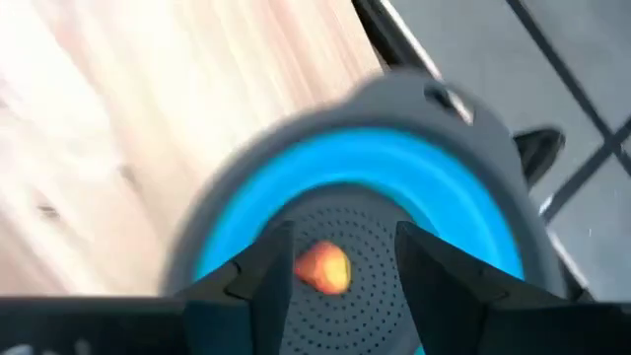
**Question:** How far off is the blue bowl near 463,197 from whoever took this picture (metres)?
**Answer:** 0.195 m.

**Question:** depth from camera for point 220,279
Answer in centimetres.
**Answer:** 6.5 cm.

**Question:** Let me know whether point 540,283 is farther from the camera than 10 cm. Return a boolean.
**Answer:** True

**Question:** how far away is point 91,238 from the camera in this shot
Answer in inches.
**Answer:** 9.1 in.

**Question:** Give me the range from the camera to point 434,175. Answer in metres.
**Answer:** 0.195 m.

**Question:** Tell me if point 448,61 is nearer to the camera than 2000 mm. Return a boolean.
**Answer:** True

